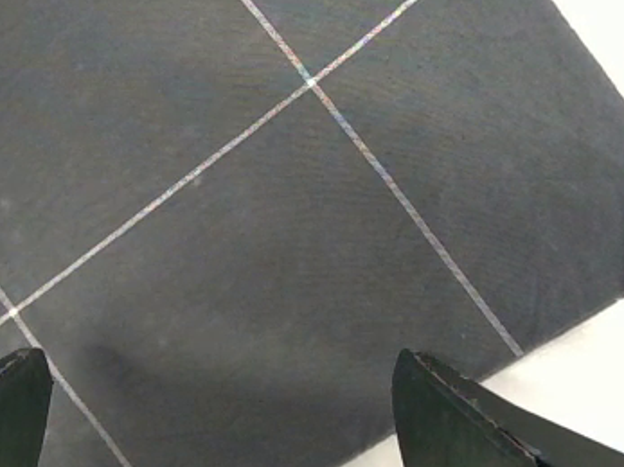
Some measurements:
Measured against the claw, the placemat seen at column 98, row 108 lies left.
Seen from the camera, the placemat seen at column 98, row 108 lies at a depth of 17 centimeters.
